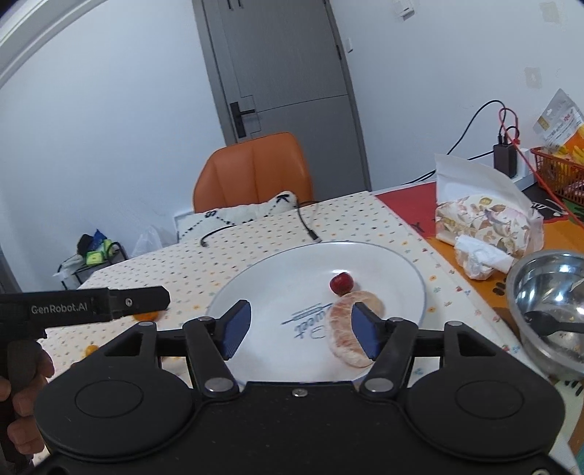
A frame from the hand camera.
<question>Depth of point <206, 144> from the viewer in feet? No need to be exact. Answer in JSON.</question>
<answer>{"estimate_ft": 5}</answer>
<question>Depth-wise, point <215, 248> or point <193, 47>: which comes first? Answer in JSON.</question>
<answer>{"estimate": "point <215, 248>"}</answer>
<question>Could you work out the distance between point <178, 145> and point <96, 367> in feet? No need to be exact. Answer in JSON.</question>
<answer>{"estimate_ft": 6}</answer>
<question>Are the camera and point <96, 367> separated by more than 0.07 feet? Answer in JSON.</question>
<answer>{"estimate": true}</answer>
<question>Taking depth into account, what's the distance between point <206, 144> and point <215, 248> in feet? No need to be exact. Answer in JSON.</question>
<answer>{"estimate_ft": 4}</answer>
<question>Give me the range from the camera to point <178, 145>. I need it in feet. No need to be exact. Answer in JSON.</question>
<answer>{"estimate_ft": 5}</answer>
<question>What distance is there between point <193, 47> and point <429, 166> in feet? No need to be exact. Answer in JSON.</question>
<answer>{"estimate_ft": 5}</answer>
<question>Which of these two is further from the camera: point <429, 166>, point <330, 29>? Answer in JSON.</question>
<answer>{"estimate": "point <330, 29>"}</answer>
